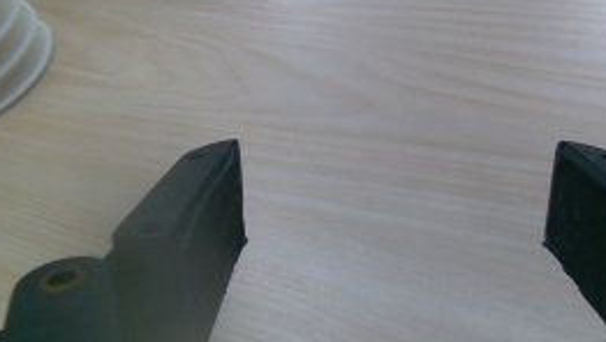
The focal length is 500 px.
Prompt: From where this photo was taken, how far away is the point at x=290, y=299? Use a full sentence.
Response: The distance from the camera to the point at x=290, y=299 is 15.9 cm.

Prompt: Is the point at x=394, y=130 farther from the camera than the point at x=304, y=61?
Response: no

Prompt: Give me the depth of the point at x=239, y=68. Use a full sentence.
Response: The distance from the camera to the point at x=239, y=68 is 22.7 cm.

